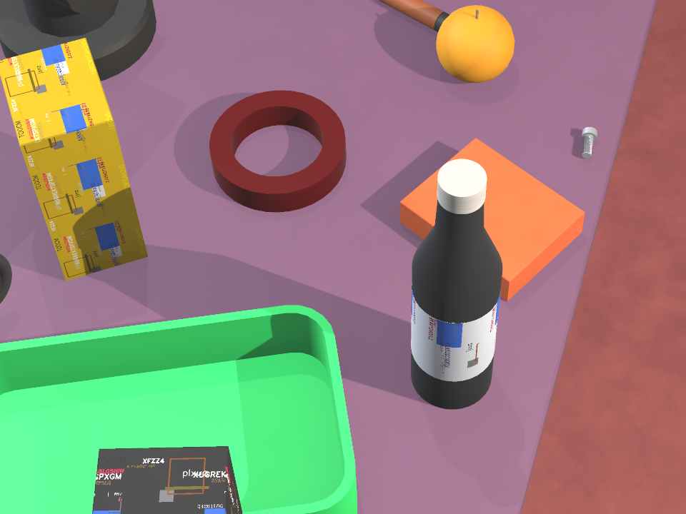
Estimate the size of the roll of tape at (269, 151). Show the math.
Physical span ~ 11.0 cm
Opposite edges: (211, 160), (345, 141)
Span in the image = sqrt((345 - 211)**2 + (160 - 141)**2) = 135 px
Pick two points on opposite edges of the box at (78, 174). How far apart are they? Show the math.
Physical span ~ 18.2 cm
Opposite edges: (42, 49), (105, 268)
Span in the image = sqrt((105 - 42)**2 + (268 - 49)**2) = 228 px
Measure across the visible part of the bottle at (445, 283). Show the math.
Physical span ~ 5.8 cm
Opposite edges: (411, 283), (500, 285)
Span in the image = sqrt((500 - 411)**2 + (285 - 283)**2) = 89 px
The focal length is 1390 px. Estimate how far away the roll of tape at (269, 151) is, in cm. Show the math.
Distance from the camera = focal length * physical span / span in the image = 1390 * 11.0 / 135 = 113.3 cm
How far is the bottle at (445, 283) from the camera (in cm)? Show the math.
Distance from the camera = focal length * physical span / span in the image = 1390 * 5.8 / 89 = 90.6 cm
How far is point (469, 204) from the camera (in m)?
0.844
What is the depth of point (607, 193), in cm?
207.0
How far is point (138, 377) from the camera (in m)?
1.037
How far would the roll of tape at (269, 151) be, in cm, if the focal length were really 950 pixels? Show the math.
Distance from the camera = focal length * physical span / span in the image = 950 * 11.0 / 135 = 77.4 cm
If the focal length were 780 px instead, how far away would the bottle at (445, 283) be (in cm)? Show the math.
Distance from the camera = focal length * physical span / span in the image = 780 * 5.8 / 89 = 50.8 cm
